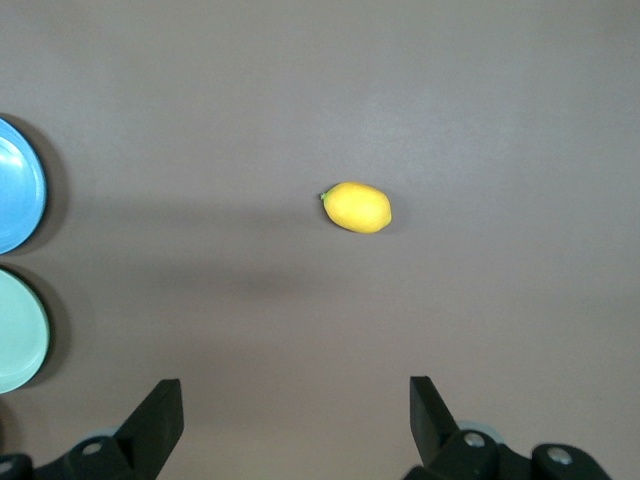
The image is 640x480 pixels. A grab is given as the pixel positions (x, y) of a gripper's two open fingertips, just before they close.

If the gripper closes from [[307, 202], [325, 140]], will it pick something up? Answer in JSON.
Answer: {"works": false, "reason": "misses"}

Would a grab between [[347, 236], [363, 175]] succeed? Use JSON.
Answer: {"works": true}

